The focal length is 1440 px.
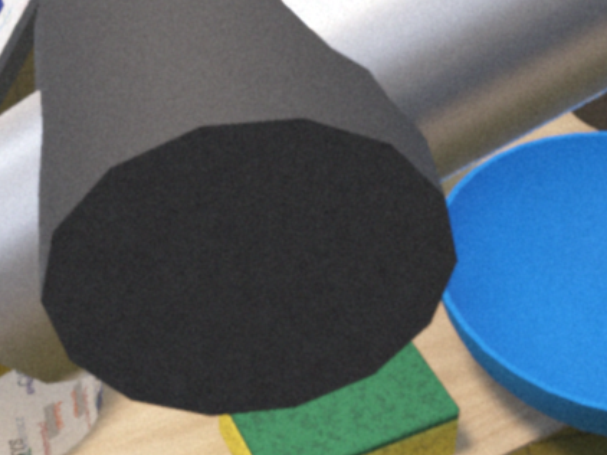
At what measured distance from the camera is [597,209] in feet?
2.534

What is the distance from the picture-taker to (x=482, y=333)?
715mm

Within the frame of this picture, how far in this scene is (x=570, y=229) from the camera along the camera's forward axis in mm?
771

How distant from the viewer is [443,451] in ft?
2.213

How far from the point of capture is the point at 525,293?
2.467 ft

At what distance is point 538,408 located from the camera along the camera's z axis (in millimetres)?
654

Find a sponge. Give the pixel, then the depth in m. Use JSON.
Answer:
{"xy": [344, 438], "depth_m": 0.647}

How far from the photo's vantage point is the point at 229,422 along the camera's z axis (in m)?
0.666

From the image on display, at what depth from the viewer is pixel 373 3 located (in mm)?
308
